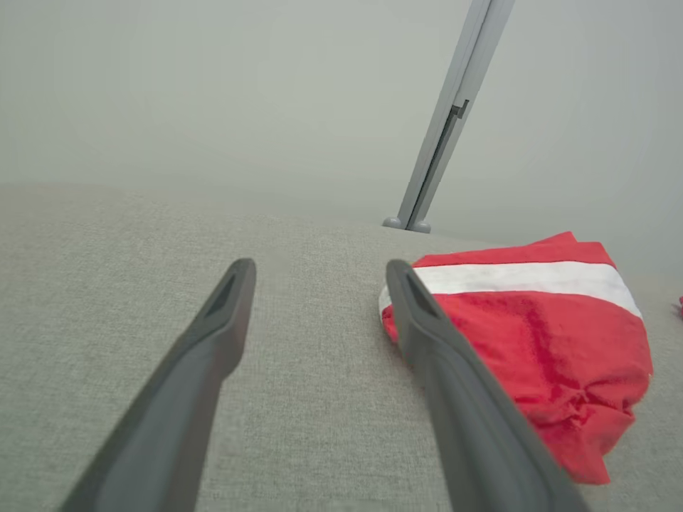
Distance of the garment at (540, 334) relative to the point at (337, 92)?

0.536m

What's the length of the vector from the point at (20, 334) to the point at (599, 364)?

0.370m

What is the depth value of the point at (21, 326)?

0.228m

